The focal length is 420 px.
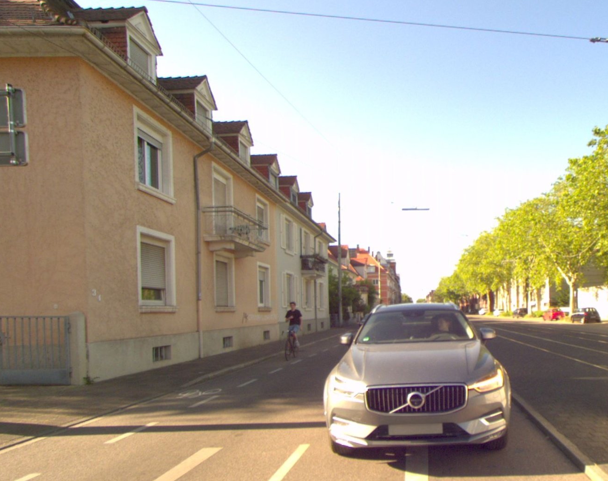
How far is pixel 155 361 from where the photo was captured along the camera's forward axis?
1314 cm

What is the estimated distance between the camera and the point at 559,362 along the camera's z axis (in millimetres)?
9732

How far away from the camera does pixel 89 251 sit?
11.1 m

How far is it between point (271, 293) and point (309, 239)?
29.7ft

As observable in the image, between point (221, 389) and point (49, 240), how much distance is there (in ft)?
15.8

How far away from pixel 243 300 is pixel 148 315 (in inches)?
249

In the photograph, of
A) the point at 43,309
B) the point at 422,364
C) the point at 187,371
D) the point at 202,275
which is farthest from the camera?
the point at 202,275

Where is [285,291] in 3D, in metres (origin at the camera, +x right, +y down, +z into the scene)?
(-0.79, 2.87, 24.18)

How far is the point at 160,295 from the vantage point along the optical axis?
13814 mm

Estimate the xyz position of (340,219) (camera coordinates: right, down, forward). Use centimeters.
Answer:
(370, -186, 3991)

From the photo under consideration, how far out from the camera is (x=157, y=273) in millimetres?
13691

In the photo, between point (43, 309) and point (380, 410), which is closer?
point (380, 410)

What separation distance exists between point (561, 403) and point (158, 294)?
456 inches

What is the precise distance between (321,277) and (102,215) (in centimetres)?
1944

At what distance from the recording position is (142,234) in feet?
42.5

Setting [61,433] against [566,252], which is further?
[566,252]

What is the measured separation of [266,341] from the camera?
68.5 ft

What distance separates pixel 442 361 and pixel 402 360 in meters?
0.45

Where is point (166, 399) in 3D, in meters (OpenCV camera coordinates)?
(-2.76, 3.35, 9.44)

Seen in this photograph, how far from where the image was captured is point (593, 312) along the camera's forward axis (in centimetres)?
3322

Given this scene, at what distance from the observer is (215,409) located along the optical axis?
7981 millimetres

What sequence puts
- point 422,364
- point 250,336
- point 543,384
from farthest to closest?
point 250,336 → point 543,384 → point 422,364

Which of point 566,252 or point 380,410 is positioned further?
point 566,252
